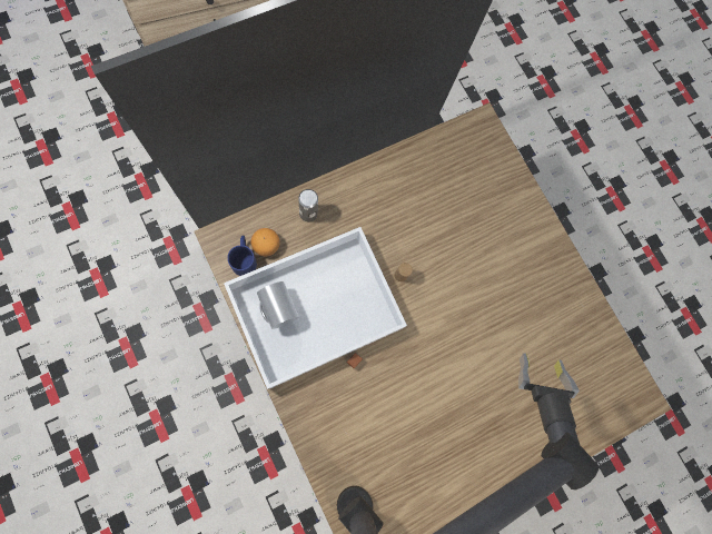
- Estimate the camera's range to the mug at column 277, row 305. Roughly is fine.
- That's 1.4 meters.
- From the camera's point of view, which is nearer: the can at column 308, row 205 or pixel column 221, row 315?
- The closer one is the can at column 308, row 205.
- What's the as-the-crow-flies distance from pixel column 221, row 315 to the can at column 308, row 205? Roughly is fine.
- approx 0.9 meters
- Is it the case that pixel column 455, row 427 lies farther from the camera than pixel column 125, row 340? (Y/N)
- N
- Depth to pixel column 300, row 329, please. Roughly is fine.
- About 1.5 meters from the camera.
